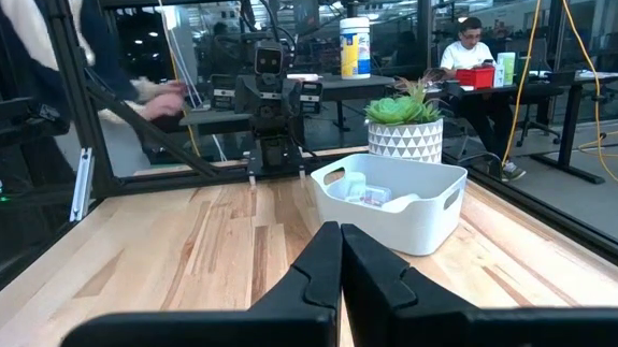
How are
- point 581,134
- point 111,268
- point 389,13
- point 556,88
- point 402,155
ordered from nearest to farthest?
1. point 111,268
2. point 402,155
3. point 556,88
4. point 389,13
5. point 581,134

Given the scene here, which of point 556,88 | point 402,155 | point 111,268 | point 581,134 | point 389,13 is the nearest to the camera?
point 111,268

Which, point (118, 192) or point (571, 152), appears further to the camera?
point (571, 152)

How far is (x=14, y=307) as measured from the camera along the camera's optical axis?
0.40 meters

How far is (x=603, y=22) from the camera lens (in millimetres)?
3534

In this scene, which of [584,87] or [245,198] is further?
[584,87]

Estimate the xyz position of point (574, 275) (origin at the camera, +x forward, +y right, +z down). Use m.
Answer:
(0.384, 0.297, 0.114)

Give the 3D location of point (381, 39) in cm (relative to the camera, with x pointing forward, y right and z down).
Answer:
(331.0, 68.3, -127.5)

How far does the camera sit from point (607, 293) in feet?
1.16

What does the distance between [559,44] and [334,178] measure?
3641mm

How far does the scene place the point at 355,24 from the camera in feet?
4.21

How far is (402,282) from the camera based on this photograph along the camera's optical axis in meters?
0.07

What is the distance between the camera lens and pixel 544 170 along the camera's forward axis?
10.730 feet

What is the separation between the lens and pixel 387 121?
2.000 ft

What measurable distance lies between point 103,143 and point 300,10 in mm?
985

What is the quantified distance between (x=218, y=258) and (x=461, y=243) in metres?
0.33

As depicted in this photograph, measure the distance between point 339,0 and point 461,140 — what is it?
2051 millimetres

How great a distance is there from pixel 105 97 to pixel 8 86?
5.537 feet

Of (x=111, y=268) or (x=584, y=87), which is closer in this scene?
(x=111, y=268)

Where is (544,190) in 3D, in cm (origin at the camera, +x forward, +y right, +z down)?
(286.7, 195.7, 14.4)

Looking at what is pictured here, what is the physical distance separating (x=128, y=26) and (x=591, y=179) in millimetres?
4240

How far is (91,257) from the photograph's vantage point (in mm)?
503

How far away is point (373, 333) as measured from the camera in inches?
2.75
